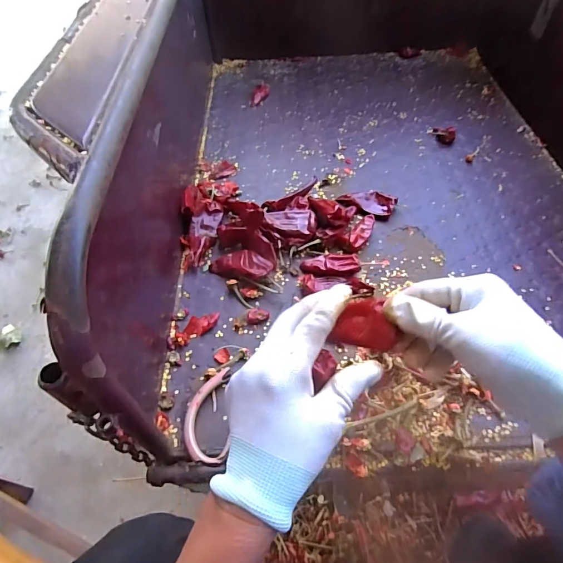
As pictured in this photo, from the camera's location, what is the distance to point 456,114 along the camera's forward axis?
0.670 meters

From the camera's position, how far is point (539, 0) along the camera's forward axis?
60.3 cm

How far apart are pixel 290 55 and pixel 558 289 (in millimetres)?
708

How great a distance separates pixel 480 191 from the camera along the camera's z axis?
553 mm

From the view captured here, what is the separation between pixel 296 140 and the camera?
2.112 feet

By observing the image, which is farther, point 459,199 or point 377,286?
point 459,199

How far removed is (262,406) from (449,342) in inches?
5.17

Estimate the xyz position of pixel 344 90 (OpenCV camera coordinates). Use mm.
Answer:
(117, -357, 739)

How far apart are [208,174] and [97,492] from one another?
61.3 cm

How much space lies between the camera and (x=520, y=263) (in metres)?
0.472

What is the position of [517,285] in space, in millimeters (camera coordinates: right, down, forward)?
(273, 5, 458)

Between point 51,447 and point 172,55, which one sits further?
point 51,447

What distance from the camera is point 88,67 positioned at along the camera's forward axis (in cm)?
34.5

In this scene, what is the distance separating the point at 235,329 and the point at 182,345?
5.9 centimetres

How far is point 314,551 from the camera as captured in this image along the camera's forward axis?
0.586 meters

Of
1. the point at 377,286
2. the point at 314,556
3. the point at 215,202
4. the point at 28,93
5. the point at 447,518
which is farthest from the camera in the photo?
the point at 447,518

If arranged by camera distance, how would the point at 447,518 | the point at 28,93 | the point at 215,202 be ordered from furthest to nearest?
the point at 447,518 > the point at 215,202 > the point at 28,93

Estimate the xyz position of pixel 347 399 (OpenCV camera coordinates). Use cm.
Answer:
(4.5, 8.0, 26.8)

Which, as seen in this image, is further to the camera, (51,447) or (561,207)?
(51,447)

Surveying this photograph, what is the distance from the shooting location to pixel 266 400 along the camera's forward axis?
246mm

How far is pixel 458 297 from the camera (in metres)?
0.280

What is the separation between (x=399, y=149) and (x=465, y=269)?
0.801 ft

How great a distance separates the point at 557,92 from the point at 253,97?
1.557 feet
